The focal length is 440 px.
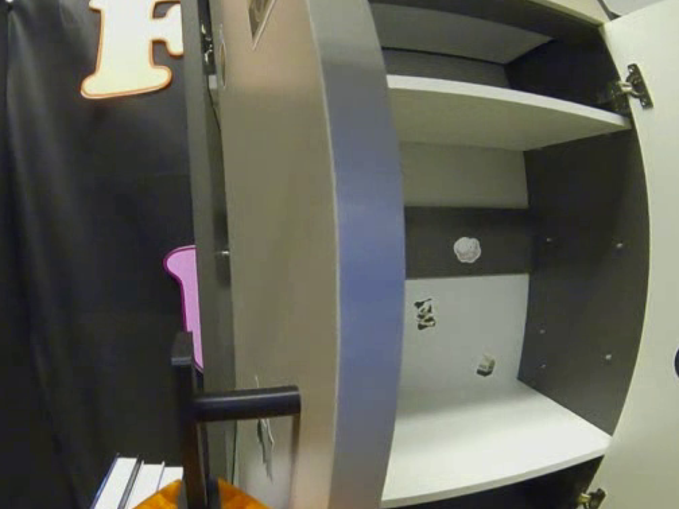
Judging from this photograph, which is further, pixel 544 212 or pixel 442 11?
pixel 544 212

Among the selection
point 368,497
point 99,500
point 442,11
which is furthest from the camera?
point 442,11

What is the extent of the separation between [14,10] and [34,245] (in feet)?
1.706

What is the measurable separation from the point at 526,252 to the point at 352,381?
0.604 m

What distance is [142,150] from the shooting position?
550mm

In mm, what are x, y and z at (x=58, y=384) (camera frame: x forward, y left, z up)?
(508, 406, -219)

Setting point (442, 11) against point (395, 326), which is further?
point (442, 11)

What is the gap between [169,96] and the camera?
0.558m

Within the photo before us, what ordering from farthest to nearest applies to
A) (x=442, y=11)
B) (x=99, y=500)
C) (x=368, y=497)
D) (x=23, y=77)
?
(x=23, y=77), (x=442, y=11), (x=99, y=500), (x=368, y=497)

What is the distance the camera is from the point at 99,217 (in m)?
0.533

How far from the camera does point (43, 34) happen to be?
0.505 metres

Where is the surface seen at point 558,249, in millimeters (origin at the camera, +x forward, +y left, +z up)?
(569, -323, 16)

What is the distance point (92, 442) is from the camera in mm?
522

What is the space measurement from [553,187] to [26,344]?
0.803 metres

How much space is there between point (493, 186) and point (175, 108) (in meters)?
0.481

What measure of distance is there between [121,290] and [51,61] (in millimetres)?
444

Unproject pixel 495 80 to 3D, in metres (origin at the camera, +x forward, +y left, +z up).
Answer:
(0.583, -0.258, 0.297)

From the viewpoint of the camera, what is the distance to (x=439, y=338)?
60.3 cm

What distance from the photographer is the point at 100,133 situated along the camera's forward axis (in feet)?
1.749

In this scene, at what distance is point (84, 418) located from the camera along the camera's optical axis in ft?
1.704

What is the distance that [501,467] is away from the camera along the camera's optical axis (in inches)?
15.36

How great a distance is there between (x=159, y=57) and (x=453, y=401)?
0.707 metres

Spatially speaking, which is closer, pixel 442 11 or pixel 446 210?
pixel 442 11
